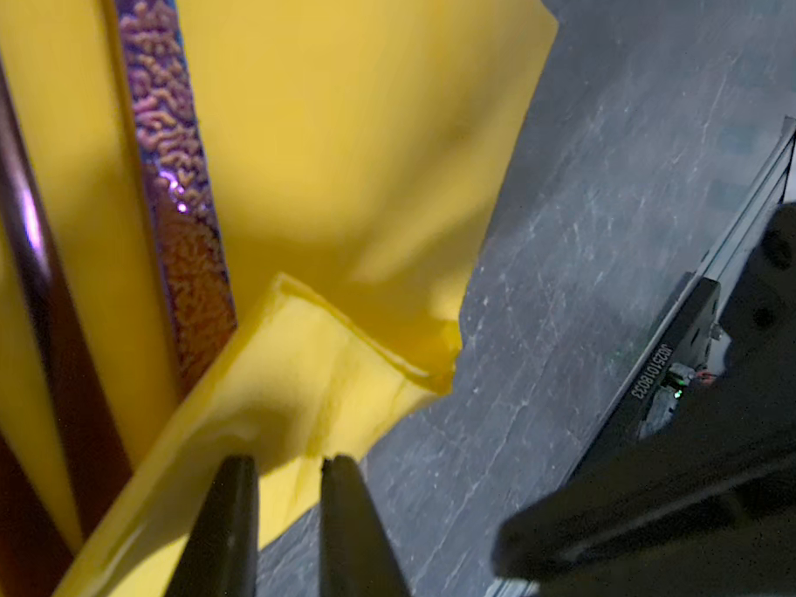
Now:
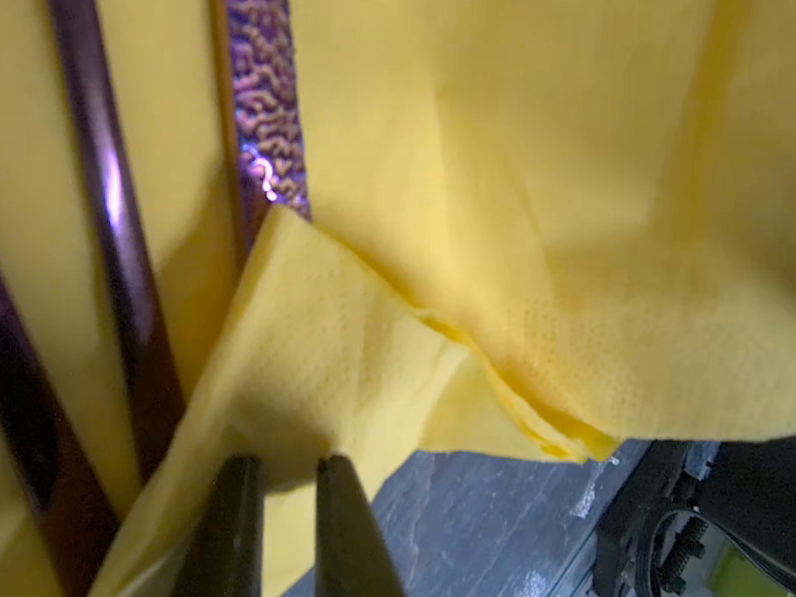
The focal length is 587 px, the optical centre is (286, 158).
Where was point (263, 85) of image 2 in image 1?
[160, 107]
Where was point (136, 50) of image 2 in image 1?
[38, 79]
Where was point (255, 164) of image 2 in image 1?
[159, 177]
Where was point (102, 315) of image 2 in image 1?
[18, 314]
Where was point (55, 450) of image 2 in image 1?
out of view
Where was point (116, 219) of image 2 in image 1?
[26, 228]
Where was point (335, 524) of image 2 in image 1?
on the gripper
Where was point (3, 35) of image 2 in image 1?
out of view
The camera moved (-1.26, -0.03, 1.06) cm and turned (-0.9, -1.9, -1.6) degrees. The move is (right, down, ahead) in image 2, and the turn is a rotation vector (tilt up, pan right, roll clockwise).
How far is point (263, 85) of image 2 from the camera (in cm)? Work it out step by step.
Match in image 1: (160, 107)
Lens distortion: small
Corrected for the turn = (160, 107) rotated by (0.9, 1.9, 1.6) degrees = (182, 95)
Disparity in x = 182 - 263 = -81 px
Pixels from centre = 182 - 286 = -104 px
Depth = (focal length * move right - pixels from centre * move ahead) / disparity = (587 * (-1.26) - (-104) * 1.06) / (-81) = (-739.62 - (-110.24)) / (-81) = -629.38 / (-81) = 7.8 cm
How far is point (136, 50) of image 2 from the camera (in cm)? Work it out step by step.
Match in image 1: (38, 79)
Lens distortion: small
Corrected for the turn = (38, 79) rotated by (0.9, 1.9, 1.6) degrees = (62, 64)
Disparity in x = 62 - 136 = -74 px
Pixels from centre = 62 - 286 = -224 px
Depth = (focal length * move right - pixels from centre * move ahead) / disparity = (587 * (-1.26) - (-224) * 1.06) / (-74) = (-739.62 - (-237.44)) / (-74) = -502.18 / (-74) = 6.8 cm
